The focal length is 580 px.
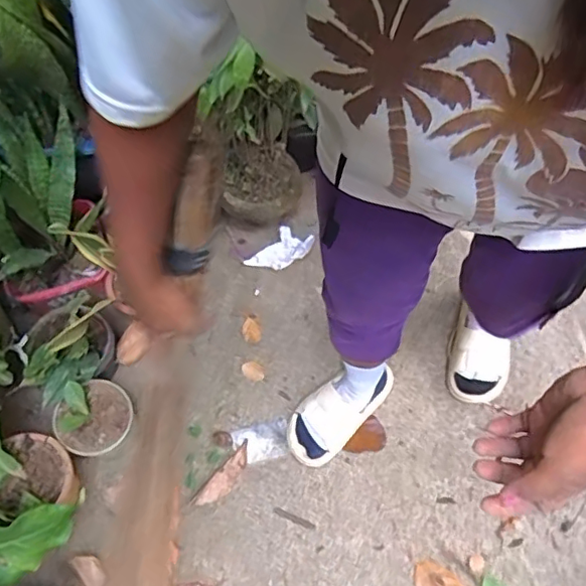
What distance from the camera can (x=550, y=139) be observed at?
273 mm

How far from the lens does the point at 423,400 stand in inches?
43.37

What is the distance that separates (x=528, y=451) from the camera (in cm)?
44.4

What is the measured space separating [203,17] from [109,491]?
0.913 m

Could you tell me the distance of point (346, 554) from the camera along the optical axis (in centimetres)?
98.7

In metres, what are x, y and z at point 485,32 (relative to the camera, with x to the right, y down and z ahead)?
(0.079, -0.107, 0.239)

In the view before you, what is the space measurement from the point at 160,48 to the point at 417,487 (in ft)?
2.989

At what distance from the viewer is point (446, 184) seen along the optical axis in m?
0.332

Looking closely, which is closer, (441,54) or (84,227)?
(441,54)

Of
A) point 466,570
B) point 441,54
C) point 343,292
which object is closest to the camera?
point 441,54

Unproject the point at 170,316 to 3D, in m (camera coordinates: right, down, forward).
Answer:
(-0.110, 0.021, 0.524)

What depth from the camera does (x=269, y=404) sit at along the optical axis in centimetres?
109.6

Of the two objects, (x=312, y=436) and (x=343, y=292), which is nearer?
(x=343, y=292)

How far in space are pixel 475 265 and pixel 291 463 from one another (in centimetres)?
53.2

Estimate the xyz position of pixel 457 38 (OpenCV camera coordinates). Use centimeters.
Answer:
(6.8, -10.5, 24.0)

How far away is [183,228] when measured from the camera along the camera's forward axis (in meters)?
0.516

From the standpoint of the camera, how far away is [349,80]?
10.42 inches

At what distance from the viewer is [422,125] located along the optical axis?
0.280 m

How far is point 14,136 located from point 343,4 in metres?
0.909

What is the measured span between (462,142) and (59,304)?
0.985m

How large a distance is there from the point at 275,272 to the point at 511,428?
795 millimetres

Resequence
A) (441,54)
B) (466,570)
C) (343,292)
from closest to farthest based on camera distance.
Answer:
(441,54) < (343,292) < (466,570)
